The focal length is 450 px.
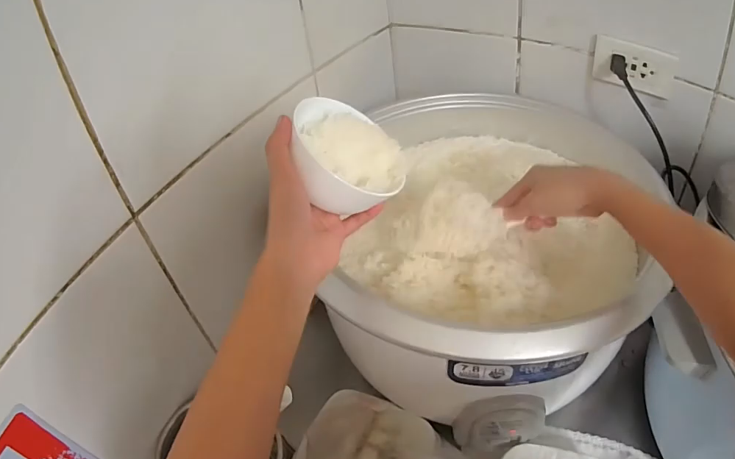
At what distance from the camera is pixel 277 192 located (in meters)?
0.324

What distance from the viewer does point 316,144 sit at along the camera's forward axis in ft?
1.181

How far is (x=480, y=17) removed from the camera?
99.3cm

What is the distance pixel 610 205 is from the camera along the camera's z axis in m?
0.357

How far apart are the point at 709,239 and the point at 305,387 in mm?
631

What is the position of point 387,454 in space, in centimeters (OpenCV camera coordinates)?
(2.3, 26.1, 47.9)

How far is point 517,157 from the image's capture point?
2.052 ft

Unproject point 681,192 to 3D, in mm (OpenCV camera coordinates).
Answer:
(508, -78, 607)

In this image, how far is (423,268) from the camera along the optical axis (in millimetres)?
458

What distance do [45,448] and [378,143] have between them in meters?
0.429

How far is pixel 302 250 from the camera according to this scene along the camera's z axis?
0.320 meters

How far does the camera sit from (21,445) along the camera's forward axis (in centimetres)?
28.8

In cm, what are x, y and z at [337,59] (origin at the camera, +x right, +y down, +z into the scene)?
(-4.2, -23.8, 59.9)

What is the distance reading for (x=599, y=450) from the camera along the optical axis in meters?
0.485
